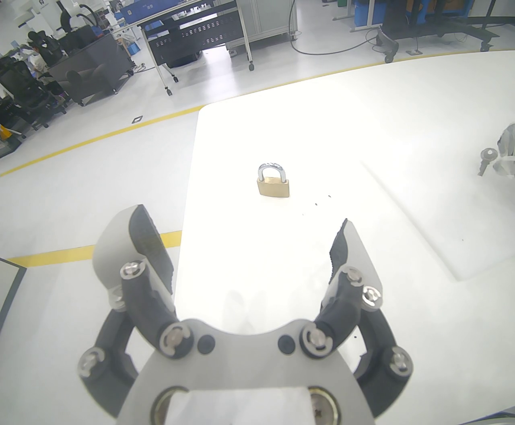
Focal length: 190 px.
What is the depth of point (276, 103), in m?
0.415
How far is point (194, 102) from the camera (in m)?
1.951
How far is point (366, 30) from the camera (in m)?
2.157
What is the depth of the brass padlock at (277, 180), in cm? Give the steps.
Physical span ~ 4.3 cm
Edge pixels: (257, 180), (288, 180)
Span in the image = 288 - 257 = 31 px
Distance from the camera = focal length * physical span / span in the image = 190 * 4.3 / 31 = 26.4 cm
